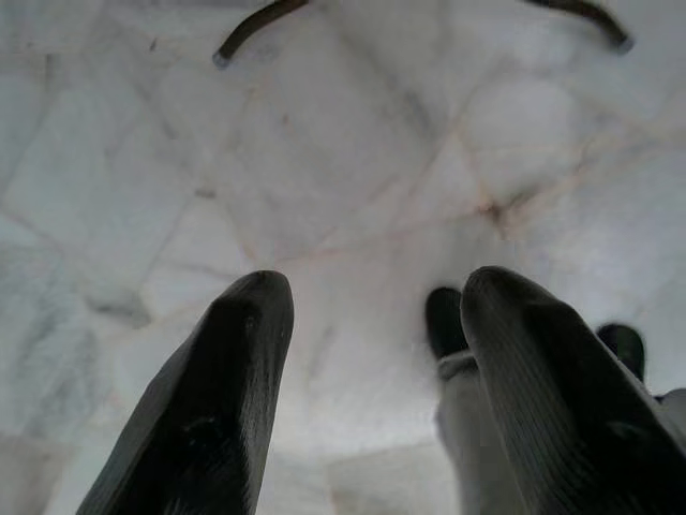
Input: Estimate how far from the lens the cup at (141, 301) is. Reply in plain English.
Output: I don't see the cup anywhere in the frame.
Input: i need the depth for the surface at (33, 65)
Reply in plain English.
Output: Estimated at 85.8 cm.
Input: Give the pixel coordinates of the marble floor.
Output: (354, 162)
